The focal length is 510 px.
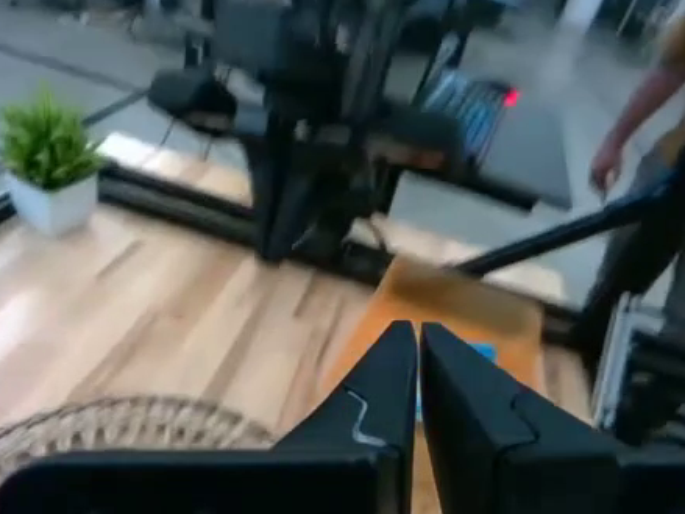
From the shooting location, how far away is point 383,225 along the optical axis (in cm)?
76.4

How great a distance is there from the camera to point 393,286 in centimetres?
63.1

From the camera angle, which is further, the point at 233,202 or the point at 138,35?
the point at 138,35

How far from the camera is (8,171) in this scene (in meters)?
0.57

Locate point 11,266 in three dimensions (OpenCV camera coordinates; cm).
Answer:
(-35.4, 1.0, 55.9)

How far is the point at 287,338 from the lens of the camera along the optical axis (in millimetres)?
555

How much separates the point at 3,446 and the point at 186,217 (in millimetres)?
337

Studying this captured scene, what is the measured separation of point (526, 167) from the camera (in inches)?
35.97

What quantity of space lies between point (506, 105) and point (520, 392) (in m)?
1.22

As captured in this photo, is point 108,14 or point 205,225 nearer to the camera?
point 205,225

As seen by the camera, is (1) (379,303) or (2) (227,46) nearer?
(2) (227,46)

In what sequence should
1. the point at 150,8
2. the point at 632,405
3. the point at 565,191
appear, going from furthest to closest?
the point at 150,8
the point at 565,191
the point at 632,405

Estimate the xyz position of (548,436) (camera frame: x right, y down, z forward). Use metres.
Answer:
(0.025, 0.021, 0.059)

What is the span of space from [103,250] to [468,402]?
0.61 metres

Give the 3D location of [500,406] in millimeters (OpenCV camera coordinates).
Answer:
(21, 20, 67)

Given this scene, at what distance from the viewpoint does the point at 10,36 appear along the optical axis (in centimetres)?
319.5

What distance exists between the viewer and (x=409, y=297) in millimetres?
634

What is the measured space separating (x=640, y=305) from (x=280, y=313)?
444 mm

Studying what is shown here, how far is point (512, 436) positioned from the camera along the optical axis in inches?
2.34

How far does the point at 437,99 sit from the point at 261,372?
78.6cm

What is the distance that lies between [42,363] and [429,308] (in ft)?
1.37

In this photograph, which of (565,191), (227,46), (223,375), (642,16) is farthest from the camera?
(642,16)

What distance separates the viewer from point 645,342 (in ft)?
2.08
